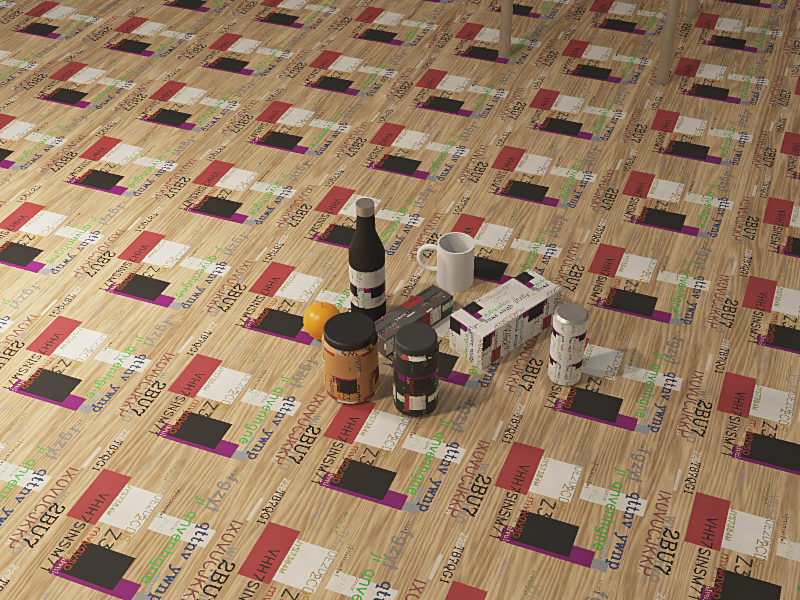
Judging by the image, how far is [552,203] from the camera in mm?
2141

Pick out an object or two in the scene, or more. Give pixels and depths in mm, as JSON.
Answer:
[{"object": "bottle", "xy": [367, 264], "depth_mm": 1772}, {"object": "box", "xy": [413, 310], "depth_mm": 1826}]

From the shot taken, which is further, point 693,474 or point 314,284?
point 314,284

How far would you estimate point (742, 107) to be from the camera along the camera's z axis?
243.3 cm

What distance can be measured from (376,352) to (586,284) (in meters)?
0.466

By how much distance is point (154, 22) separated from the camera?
9.177 ft

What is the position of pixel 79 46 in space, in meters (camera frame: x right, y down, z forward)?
(-0.788, -0.624, 2.693)

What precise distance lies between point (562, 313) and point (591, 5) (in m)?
1.452

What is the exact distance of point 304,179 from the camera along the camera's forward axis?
2.215 metres

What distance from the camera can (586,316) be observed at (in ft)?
5.460

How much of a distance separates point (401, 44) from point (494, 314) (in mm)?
1138

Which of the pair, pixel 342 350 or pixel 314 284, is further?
pixel 314 284

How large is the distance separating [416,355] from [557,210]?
643mm

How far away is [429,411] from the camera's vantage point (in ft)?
5.514

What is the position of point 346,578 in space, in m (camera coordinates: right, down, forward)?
(-0.071, 0.370, 1.452)

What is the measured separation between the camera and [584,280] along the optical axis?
195.0 cm

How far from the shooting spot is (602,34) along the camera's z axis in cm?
272.5
